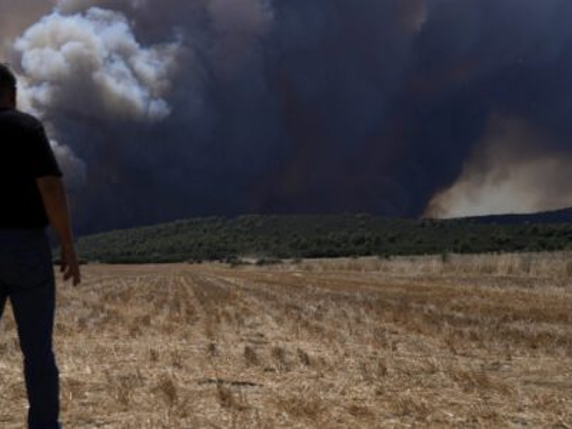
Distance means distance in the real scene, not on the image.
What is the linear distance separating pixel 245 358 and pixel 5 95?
502 centimetres

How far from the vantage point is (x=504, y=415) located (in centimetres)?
523

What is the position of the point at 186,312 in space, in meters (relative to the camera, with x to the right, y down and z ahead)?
(-2.32, 2.28, 15.07)

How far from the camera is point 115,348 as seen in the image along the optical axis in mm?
8845

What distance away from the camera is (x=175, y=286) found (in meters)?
29.0

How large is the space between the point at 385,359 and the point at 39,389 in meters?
5.03

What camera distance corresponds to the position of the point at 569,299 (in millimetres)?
17016

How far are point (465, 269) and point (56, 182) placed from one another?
3836cm

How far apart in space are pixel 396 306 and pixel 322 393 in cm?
1022

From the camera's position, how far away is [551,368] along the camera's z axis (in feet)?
24.3

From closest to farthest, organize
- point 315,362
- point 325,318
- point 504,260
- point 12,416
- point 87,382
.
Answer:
point 12,416, point 87,382, point 315,362, point 325,318, point 504,260

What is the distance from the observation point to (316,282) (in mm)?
32350

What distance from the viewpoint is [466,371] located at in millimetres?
7205

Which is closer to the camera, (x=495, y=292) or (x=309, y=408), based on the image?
(x=309, y=408)

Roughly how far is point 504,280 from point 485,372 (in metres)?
21.9

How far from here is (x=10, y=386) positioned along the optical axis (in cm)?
589

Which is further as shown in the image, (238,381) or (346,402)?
(238,381)

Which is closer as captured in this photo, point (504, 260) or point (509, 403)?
point (509, 403)

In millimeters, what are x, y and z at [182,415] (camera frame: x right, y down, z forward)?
(-813, 1574, 5072)

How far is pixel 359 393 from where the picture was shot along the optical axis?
6003 millimetres

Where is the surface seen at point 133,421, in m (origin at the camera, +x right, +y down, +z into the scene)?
(-1.16, 1.57, 4.89)

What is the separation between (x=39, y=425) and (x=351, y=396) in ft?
9.46

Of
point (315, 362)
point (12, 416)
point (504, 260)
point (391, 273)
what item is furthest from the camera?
point (391, 273)
